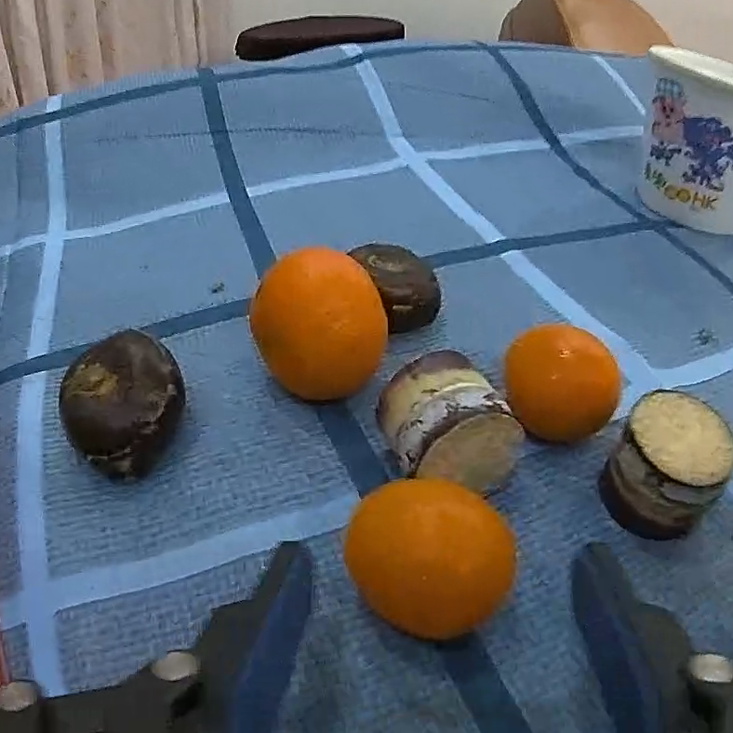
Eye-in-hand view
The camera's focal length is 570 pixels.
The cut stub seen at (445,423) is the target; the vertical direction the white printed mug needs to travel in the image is down.
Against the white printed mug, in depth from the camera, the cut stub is closer.
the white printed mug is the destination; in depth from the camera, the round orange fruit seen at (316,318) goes farther
